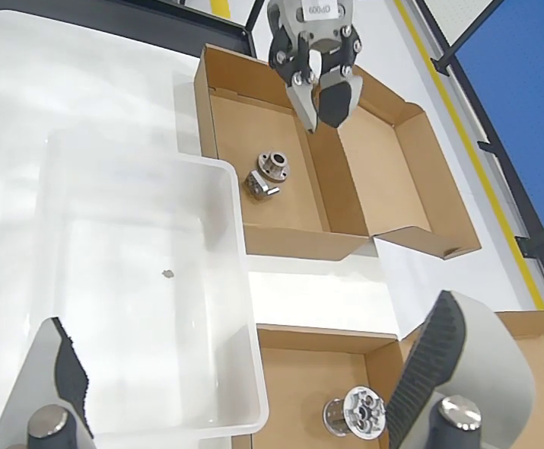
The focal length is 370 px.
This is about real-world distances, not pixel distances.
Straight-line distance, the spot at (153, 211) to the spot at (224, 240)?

The distance separating the spot at (153, 211) and the spot at (224, 240) is roughly 108 millimetres.

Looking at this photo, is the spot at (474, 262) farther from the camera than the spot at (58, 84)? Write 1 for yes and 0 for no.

1

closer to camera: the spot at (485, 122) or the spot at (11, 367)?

From the camera's viewpoint, the closer of the spot at (485, 122) and the spot at (11, 367) is the spot at (11, 367).

